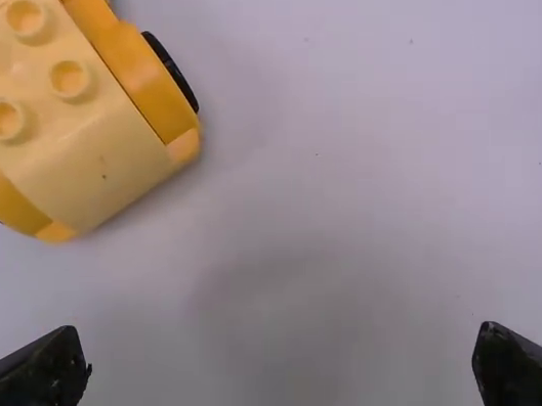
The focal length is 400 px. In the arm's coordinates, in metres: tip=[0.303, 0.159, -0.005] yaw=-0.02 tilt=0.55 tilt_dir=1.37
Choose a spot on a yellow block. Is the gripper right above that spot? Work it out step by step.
Yellow block: at (44, 105)
Spot straight below the gripper: (267, 317)
Offset right in the picture ≈ -0.053 m
Offset up in the picture ≈ 0.056 m
Picture right, in the arm's axes = (cos(yaw), sin(yaw)) = (cos(-0.02), sin(-0.02)) = (1.000, -0.020)
Picture up, in the arm's axes = (-sin(yaw), cos(yaw)) = (0.020, 1.000)
Move = offset right · picture right + offset up · picture up = -0.053 · (1.000, -0.020) + 0.056 · (0.020, 1.000) = (-0.052, 0.057) m
New position = tip + move = (0.303, 0.159) + (-0.052, 0.057) = (0.251, 0.216) m
Distance to move = √((-0.052)² + 0.057²) = 0.077 m
Lined up (within 0.02 m)? 0.077 ≥ 0.02, so no
